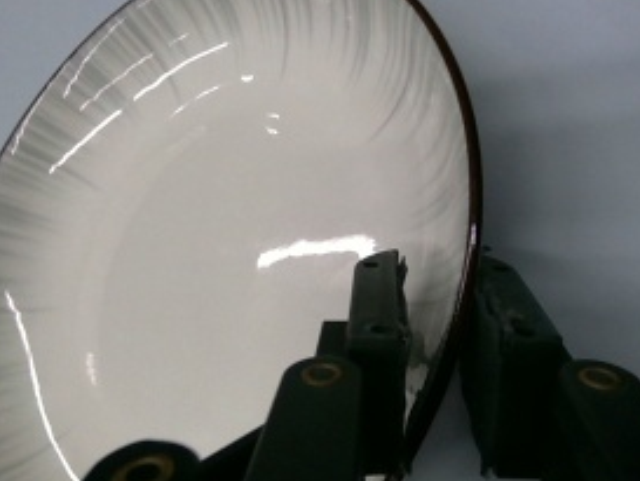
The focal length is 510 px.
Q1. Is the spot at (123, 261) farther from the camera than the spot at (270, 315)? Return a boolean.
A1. true

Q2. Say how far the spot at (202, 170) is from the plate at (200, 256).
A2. The distance separating the spot at (202, 170) and the plate at (200, 256) is roughly 31 millimeters.

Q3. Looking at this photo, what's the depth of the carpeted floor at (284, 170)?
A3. No carpeted floor in view, so I can't say.

